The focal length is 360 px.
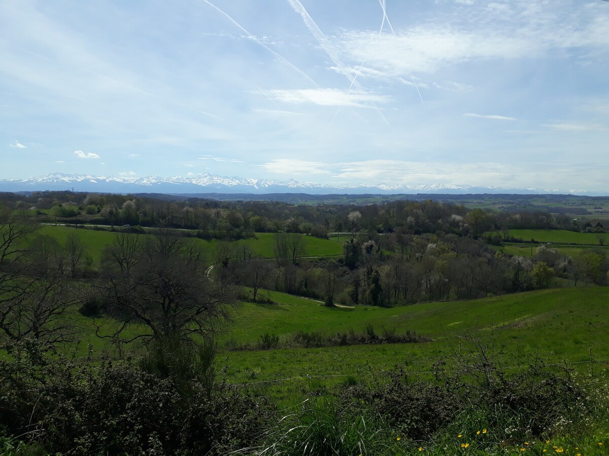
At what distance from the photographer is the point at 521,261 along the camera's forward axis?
2749 inches

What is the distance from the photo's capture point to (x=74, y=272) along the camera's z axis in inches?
1201

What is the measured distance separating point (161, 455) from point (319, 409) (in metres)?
2.14

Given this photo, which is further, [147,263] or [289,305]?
[289,305]

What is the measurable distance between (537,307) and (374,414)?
3059 cm

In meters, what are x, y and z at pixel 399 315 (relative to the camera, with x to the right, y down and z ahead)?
(11.16, 10.27, 42.50)

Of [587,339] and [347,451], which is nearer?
[347,451]

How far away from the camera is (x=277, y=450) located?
14.5 ft

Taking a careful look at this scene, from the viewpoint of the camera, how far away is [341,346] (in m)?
22.6

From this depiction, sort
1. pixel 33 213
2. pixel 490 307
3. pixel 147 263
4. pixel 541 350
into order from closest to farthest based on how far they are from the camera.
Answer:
1. pixel 541 350
2. pixel 147 263
3. pixel 490 307
4. pixel 33 213

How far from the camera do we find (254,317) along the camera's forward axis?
45.5 m

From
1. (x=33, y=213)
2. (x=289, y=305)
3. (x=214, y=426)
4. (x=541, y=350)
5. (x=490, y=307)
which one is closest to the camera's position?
(x=214, y=426)

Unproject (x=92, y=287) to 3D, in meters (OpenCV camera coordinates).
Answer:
(-12.41, 3.49, 21.22)

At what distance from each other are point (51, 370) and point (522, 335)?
67.7ft

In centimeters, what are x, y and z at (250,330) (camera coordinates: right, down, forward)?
(-581, 1116, 3934)

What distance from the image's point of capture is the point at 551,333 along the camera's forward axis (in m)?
18.3

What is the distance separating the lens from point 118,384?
549 cm

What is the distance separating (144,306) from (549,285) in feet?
218

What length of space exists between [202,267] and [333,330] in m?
27.7

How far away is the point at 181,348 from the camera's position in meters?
6.88

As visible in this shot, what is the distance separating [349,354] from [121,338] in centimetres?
1388

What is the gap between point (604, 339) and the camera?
50.4 feet

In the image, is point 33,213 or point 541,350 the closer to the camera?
point 541,350
